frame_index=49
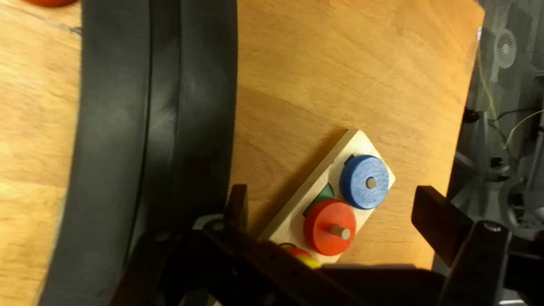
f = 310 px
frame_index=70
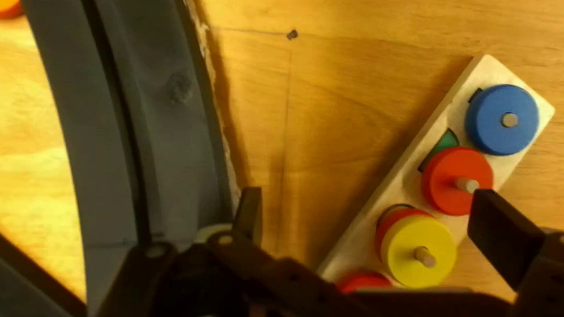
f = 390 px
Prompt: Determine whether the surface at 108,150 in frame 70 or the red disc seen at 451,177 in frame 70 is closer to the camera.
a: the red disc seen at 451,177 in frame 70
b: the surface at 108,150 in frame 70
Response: b

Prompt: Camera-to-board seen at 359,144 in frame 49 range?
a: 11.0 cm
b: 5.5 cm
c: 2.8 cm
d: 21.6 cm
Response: d

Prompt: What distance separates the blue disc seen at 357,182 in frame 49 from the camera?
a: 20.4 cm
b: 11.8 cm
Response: a

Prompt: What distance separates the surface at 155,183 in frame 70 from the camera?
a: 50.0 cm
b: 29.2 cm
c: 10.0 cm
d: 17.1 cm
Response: d

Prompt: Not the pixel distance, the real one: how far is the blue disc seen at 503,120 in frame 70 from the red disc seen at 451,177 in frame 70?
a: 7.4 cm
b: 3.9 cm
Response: b

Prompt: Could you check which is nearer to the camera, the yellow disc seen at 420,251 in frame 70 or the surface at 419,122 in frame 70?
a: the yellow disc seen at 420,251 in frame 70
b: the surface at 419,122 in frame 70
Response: a

